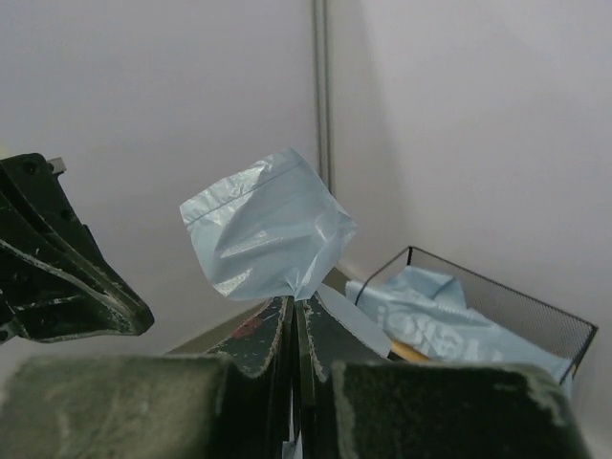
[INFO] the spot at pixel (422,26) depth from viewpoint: 59.9 centimetres.
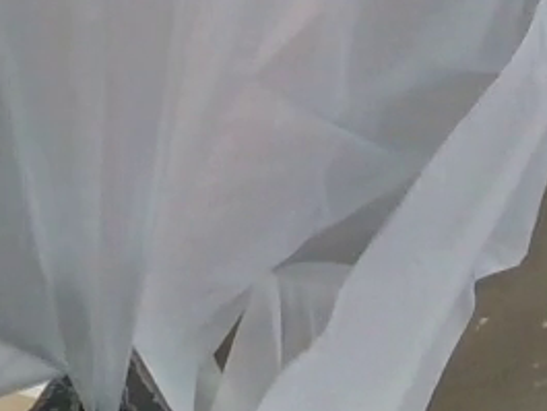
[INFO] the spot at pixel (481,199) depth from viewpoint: 23.2 centimetres.
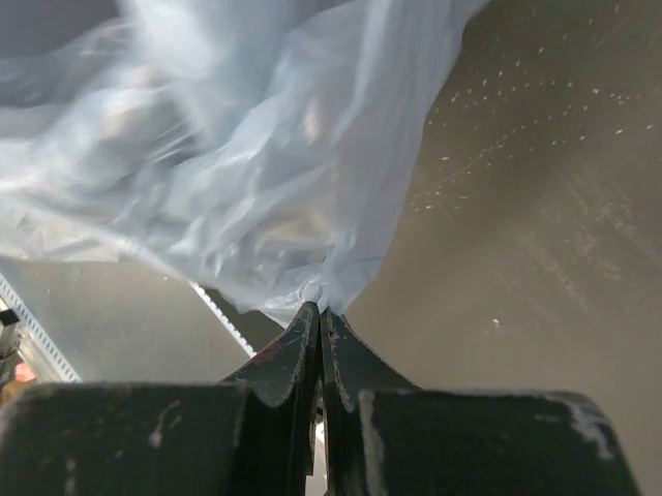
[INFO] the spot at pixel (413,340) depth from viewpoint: 37.4 centimetres.
